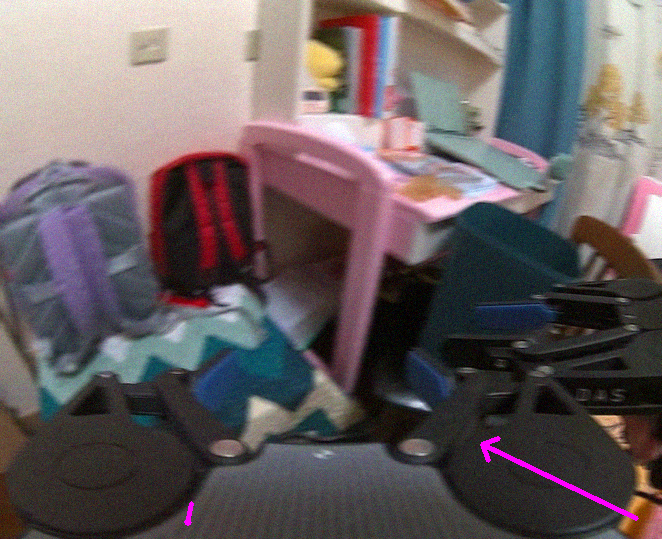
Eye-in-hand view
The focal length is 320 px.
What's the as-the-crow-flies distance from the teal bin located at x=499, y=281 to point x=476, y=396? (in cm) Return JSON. {"value_cm": 38.2}
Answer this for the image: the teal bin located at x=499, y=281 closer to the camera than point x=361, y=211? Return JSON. {"value": true}
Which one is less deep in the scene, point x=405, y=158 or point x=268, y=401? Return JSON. {"value": "point x=268, y=401"}
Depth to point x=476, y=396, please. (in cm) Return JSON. {"value_cm": 7.8}
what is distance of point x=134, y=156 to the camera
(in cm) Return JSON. {"value_cm": 61.9}
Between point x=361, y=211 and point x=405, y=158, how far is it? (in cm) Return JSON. {"value_cm": 25.5}
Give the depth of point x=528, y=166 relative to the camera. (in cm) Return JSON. {"value_cm": 97.8}
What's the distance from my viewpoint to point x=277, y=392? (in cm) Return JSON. {"value_cm": 57.8}
